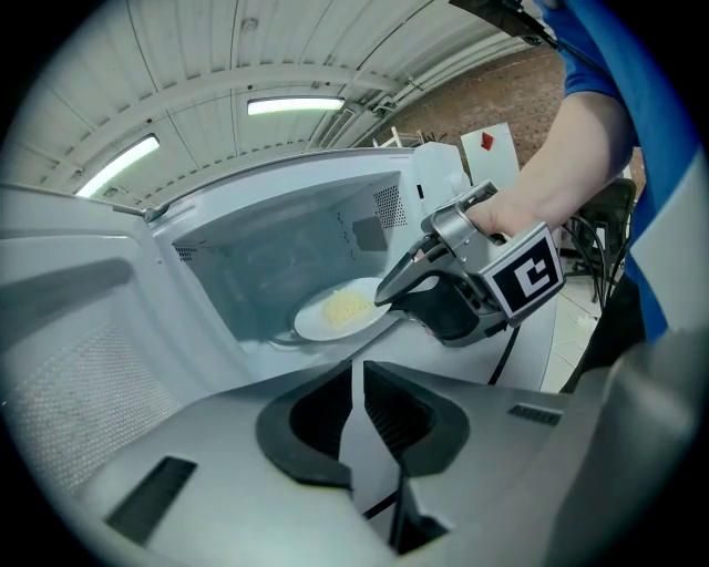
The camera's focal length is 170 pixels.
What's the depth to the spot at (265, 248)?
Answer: Roughly 35.8cm.
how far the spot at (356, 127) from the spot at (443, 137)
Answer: Roughly 159.5cm.
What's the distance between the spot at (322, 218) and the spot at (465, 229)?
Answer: Roughly 36.1cm.
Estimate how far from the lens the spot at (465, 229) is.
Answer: Roughly 13.2cm.
